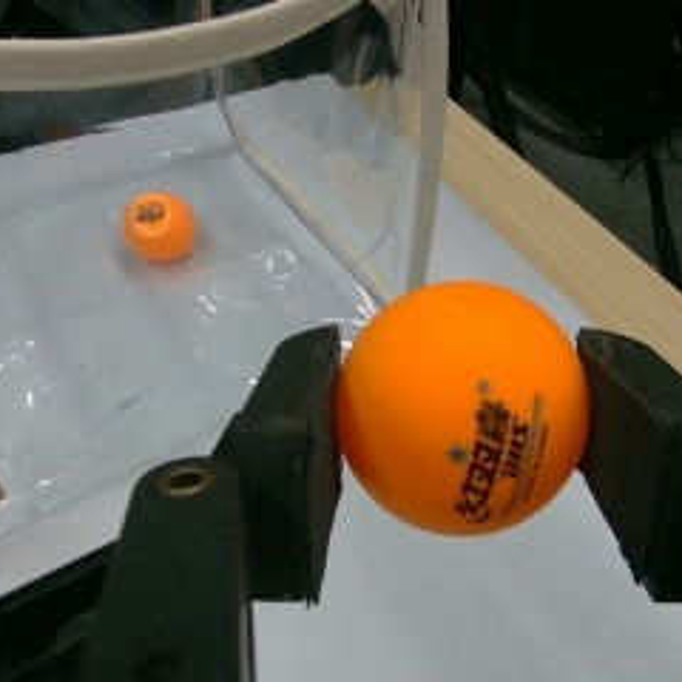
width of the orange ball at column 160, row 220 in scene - 3.8cm
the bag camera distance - 32.1cm
